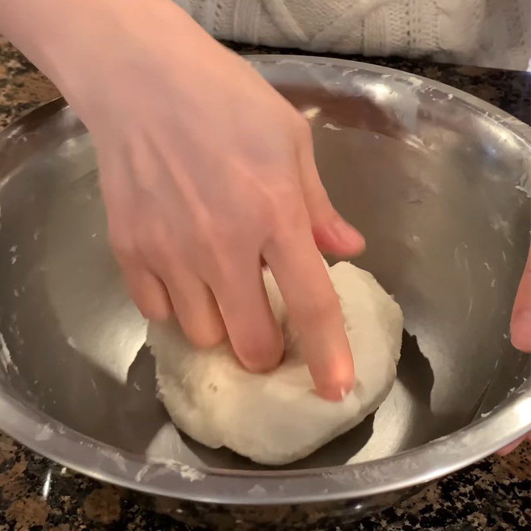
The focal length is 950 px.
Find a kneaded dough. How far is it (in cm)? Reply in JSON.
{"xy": [285, 389], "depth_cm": 51.1}
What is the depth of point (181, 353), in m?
0.549
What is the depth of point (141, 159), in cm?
45.3
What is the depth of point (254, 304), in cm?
47.0
